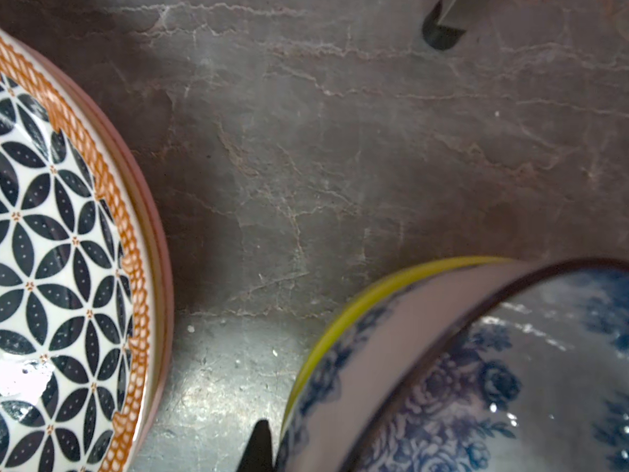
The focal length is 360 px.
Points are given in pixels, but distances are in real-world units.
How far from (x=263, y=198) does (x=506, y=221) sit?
10.6cm

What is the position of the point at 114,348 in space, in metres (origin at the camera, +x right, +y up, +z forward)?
(-0.073, -0.038, 0.124)

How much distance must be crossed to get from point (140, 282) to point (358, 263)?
0.090 meters

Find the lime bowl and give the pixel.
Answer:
[388,282]

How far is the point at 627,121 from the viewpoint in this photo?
0.166m

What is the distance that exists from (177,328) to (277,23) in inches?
5.16

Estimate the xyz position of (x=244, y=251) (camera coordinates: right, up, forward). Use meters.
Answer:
(-0.031, -0.006, 0.156)

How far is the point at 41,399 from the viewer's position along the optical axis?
0.435ft

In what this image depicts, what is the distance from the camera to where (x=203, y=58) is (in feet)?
0.495

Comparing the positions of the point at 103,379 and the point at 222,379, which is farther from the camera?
the point at 222,379

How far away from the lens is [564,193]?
16.5cm

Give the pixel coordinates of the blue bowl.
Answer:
(527, 425)

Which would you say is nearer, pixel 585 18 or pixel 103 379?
pixel 103 379

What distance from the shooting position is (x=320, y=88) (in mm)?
155

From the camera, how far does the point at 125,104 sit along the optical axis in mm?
149

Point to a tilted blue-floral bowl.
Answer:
[555,413]

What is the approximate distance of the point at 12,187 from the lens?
12.8 centimetres

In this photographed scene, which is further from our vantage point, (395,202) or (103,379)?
(395,202)

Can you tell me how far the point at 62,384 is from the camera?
0.434 feet

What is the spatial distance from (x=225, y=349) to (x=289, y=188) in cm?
7.2
